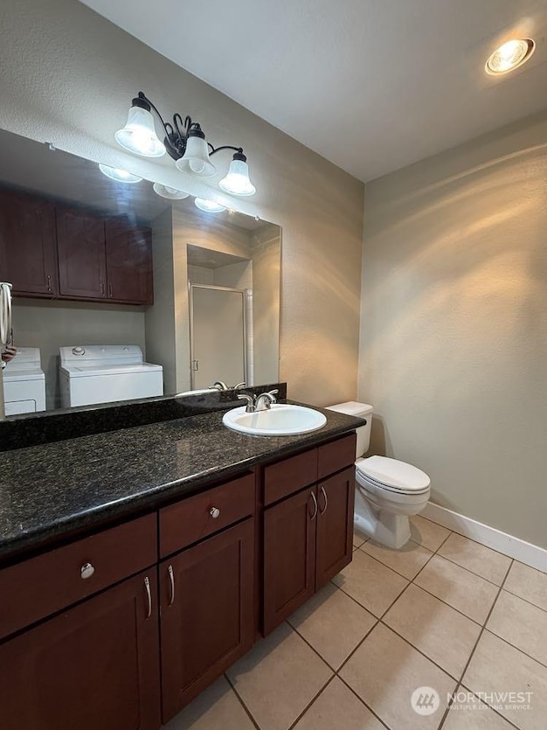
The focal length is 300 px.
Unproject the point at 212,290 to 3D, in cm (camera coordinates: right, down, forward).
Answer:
(-32, -39, 157)

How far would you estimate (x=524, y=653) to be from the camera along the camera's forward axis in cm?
121

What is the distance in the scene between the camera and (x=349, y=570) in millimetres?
1647

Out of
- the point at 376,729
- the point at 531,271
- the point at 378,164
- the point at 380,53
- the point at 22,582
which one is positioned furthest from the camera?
the point at 378,164

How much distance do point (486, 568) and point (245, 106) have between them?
2.83 meters

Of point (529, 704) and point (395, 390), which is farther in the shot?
point (395, 390)

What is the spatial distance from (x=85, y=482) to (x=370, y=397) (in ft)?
6.61

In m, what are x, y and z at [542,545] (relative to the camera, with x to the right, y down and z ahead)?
(1.50, 1.00, 1.66)

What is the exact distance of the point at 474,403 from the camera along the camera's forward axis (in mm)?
1851

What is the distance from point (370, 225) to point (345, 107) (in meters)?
0.86

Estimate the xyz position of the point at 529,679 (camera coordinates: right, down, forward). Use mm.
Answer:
(961, 1178, 1122)

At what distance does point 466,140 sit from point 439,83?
523mm

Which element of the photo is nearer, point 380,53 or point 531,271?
point 380,53

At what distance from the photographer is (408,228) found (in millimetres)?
2070

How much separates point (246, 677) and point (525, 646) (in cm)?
115

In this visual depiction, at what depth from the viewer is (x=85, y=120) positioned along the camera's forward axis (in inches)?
43.9

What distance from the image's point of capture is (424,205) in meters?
1.99

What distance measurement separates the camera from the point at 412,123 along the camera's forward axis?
1670mm

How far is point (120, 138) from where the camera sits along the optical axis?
3.75ft

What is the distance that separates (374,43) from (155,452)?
1853 millimetres

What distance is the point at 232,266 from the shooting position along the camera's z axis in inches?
65.3

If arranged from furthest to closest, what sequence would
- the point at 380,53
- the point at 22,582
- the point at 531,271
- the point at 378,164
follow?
the point at 378,164
the point at 531,271
the point at 380,53
the point at 22,582

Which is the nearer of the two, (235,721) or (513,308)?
(235,721)
